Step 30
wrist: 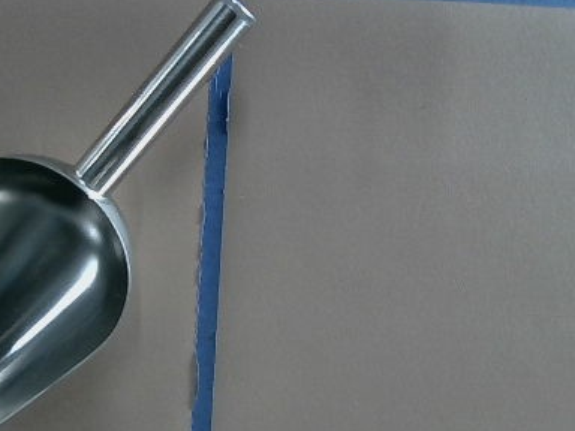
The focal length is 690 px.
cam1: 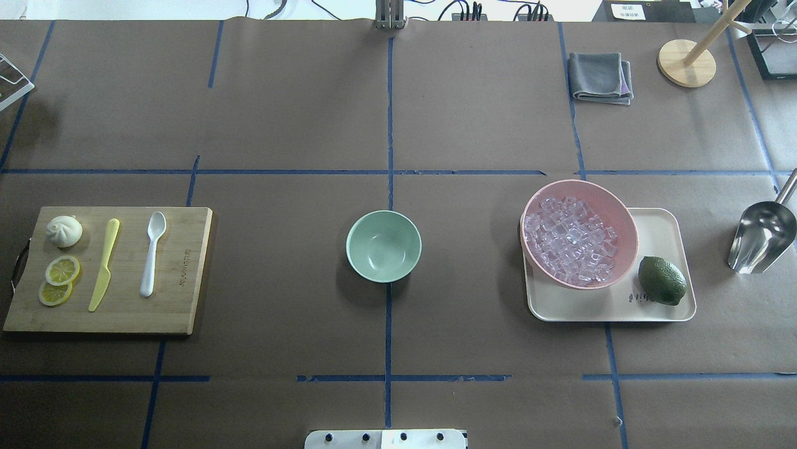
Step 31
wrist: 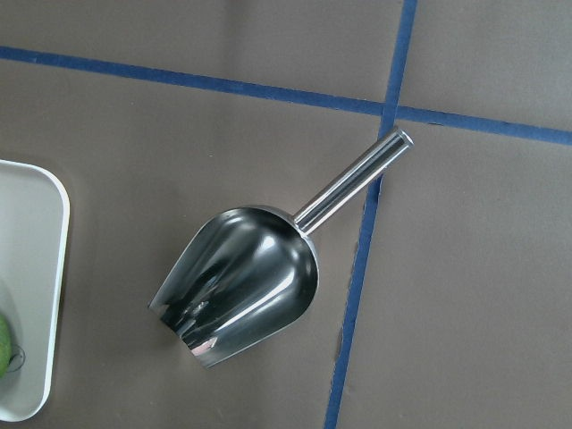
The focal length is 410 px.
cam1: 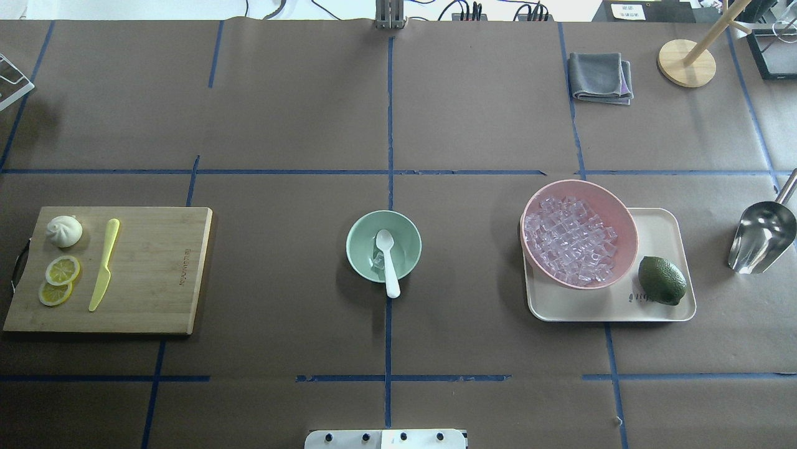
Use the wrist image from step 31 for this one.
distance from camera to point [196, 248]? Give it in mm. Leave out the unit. 311
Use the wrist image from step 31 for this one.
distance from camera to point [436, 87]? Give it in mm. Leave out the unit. 316
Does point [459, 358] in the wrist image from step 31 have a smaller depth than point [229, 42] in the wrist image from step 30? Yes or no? No.
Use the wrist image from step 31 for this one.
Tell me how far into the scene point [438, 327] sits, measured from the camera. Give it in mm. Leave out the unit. 334
